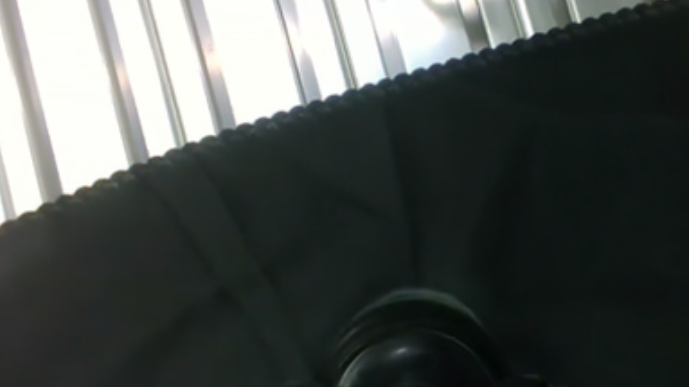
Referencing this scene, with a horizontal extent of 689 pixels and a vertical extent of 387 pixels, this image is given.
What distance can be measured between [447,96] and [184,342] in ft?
0.51

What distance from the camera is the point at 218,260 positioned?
1.169 ft

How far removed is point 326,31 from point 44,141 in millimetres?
132

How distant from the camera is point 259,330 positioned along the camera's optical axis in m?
0.35

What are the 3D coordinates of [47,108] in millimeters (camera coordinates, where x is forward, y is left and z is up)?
(372, 129, 37)

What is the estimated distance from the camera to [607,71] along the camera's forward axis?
34.8 centimetres

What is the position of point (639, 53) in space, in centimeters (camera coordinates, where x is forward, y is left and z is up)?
(34.7, -13.0, 6.2)

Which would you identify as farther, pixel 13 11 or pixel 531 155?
pixel 13 11

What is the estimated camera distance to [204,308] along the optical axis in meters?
0.36

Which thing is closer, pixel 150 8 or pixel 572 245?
pixel 572 245

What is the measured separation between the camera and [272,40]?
0.36m

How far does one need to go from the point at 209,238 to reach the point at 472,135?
0.12m

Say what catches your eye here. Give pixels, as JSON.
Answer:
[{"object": "dark round lid", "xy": [412, 348]}]

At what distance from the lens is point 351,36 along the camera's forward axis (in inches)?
14.25

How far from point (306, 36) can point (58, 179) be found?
0.12 meters

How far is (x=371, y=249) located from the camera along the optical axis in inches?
13.86

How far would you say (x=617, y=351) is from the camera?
343mm
